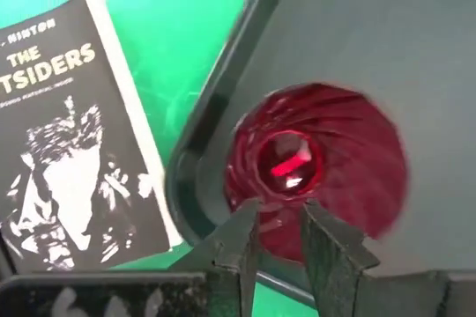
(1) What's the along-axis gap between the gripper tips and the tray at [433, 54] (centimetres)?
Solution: 18.4
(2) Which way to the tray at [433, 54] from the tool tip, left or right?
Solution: right
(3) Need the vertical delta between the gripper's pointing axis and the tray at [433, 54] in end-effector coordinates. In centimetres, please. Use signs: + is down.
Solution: -6.0
